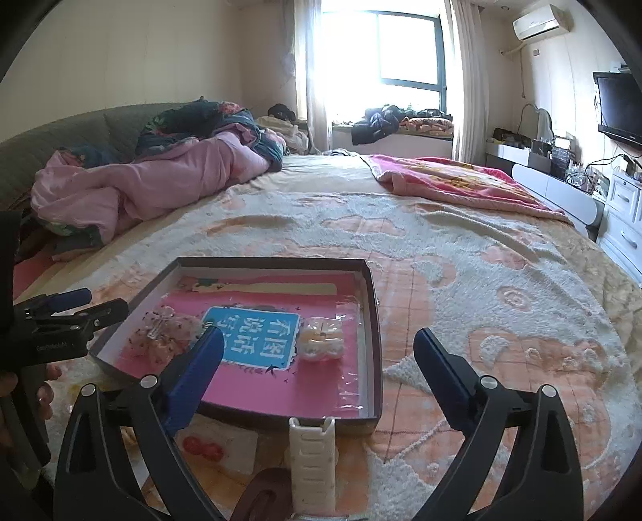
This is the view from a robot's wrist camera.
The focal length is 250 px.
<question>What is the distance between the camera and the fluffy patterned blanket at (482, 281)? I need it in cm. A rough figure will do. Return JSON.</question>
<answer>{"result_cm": 33}</answer>
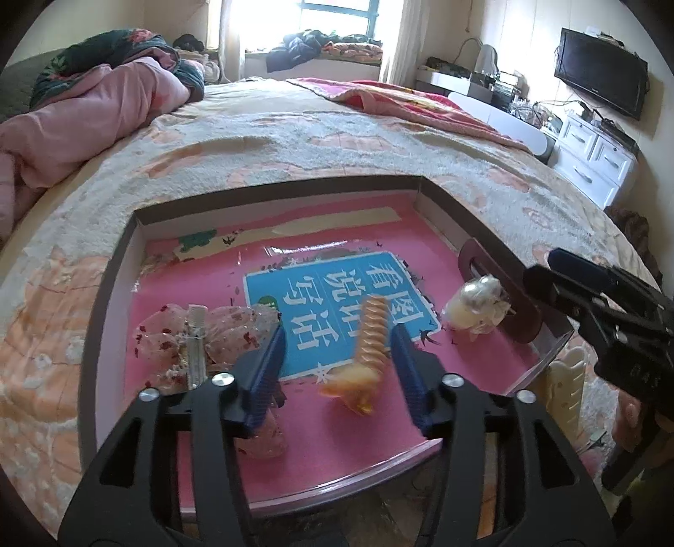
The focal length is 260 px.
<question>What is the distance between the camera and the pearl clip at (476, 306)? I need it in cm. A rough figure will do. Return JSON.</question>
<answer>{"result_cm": 14}</answer>
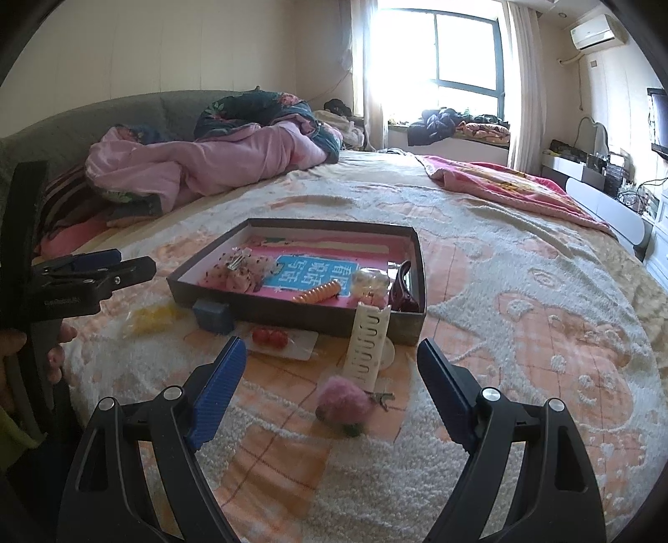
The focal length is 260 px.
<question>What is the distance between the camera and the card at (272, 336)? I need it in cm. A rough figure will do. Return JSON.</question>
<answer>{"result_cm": 22}</answer>
